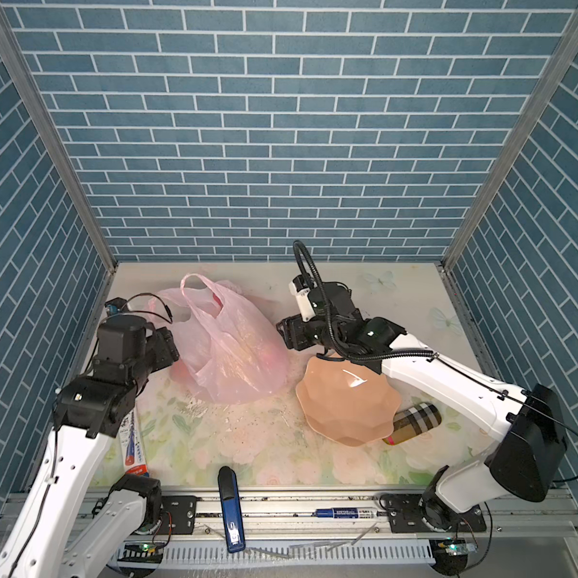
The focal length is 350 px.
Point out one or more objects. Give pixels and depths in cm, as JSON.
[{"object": "blue black handheld device", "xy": [228, 485], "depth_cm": 77.4}]
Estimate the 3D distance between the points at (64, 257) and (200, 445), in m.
0.64
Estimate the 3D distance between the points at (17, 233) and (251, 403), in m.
0.68
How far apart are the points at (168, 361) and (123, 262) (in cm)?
73.7
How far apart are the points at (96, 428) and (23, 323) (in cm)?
52.5
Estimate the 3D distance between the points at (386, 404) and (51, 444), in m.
0.75
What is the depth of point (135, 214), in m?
1.12
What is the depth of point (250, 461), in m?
0.83
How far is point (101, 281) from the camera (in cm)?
123.4
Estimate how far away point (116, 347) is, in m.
0.50
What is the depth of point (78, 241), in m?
1.07
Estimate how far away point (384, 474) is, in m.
0.81
